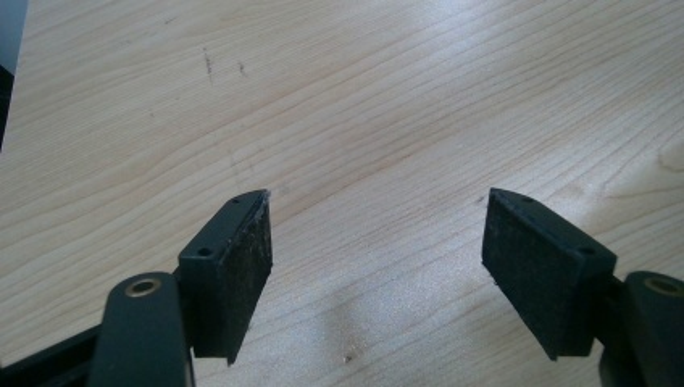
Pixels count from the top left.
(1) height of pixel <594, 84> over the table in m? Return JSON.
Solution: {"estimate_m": 0.000}
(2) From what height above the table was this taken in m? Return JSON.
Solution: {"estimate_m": 0.142}
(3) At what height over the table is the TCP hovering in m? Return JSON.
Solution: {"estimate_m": 0.040}
